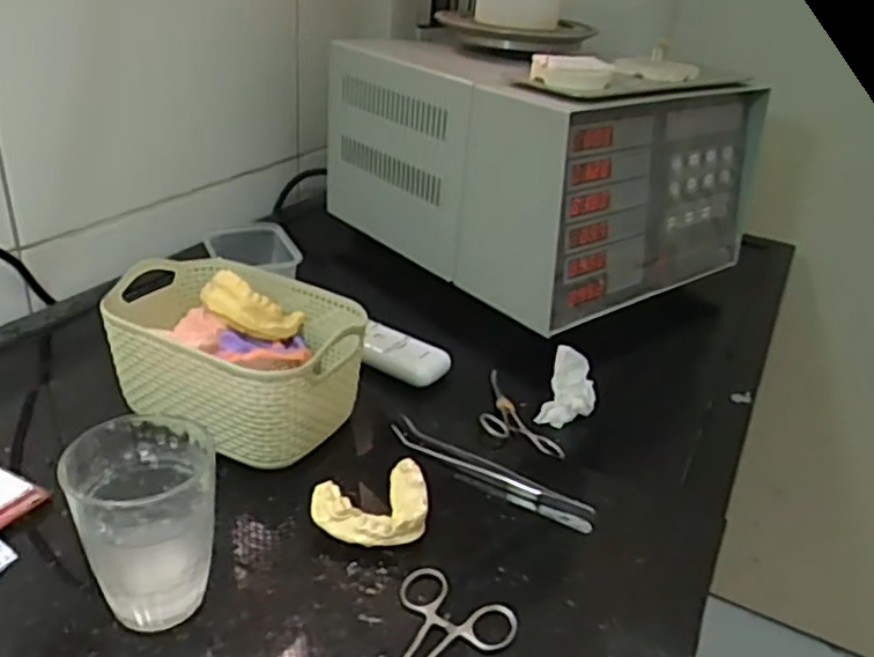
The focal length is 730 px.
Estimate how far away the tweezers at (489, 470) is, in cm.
49.1
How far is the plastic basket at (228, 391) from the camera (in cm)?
51.3
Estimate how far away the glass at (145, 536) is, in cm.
36.9
